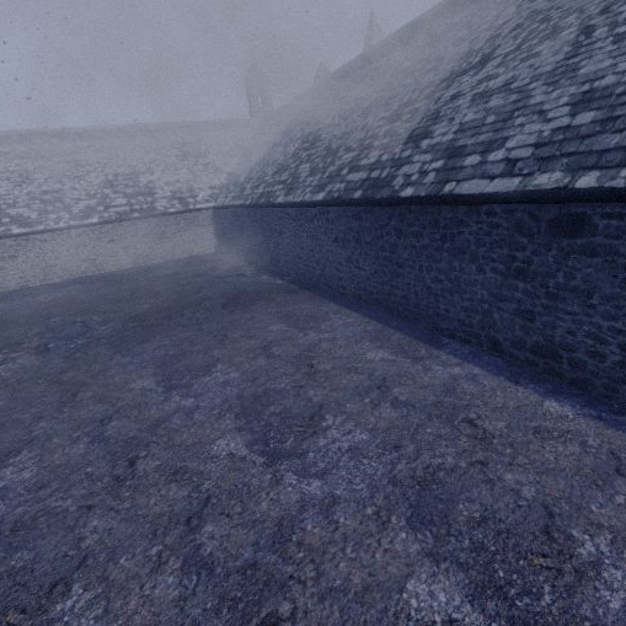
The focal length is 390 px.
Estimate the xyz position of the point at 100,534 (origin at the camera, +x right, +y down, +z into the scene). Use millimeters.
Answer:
(-2307, 2407, 4636)

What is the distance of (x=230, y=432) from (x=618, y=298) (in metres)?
5.61

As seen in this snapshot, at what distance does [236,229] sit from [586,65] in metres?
18.5

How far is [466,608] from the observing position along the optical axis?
318cm

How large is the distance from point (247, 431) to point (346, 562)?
8.76 feet

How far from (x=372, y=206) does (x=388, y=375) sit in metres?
4.12

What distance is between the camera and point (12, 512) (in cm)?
524

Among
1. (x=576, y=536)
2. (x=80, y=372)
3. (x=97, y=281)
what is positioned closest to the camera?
(x=576, y=536)

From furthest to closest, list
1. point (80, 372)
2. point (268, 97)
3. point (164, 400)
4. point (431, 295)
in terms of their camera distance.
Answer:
point (268, 97), point (80, 372), point (431, 295), point (164, 400)

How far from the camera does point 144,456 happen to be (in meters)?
5.86

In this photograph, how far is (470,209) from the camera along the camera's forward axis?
6533 mm

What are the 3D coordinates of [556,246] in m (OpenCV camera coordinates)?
(3.45, -0.95, 5.28)

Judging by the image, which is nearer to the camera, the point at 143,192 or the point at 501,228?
the point at 501,228

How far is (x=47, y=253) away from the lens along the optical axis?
22.7 m

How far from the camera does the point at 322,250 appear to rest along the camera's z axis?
1245 cm

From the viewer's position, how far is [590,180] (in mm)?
4551

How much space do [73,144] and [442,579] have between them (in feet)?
103

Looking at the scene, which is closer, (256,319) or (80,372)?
(80,372)

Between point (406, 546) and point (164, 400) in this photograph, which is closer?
point (406, 546)

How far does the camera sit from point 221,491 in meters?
4.93

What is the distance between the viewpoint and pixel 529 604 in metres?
3.11

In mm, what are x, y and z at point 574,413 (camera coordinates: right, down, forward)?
(3524, 1342, 5112)

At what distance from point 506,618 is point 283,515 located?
2248 mm
